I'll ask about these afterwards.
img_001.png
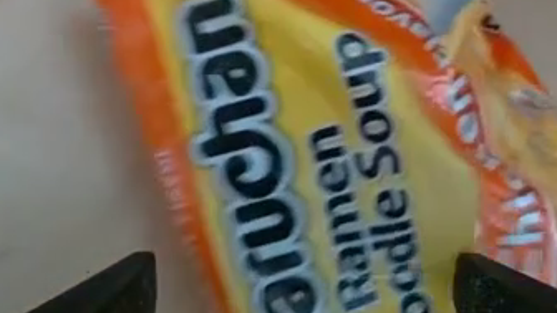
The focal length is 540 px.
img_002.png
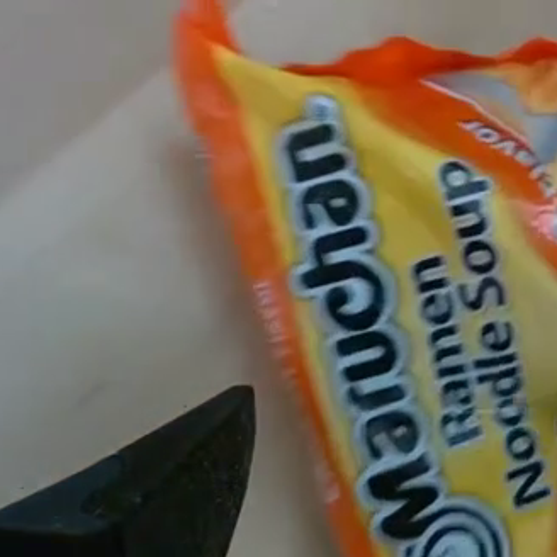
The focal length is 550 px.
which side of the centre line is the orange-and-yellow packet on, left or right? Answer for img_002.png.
Right
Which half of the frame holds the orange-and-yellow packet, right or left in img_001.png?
Right
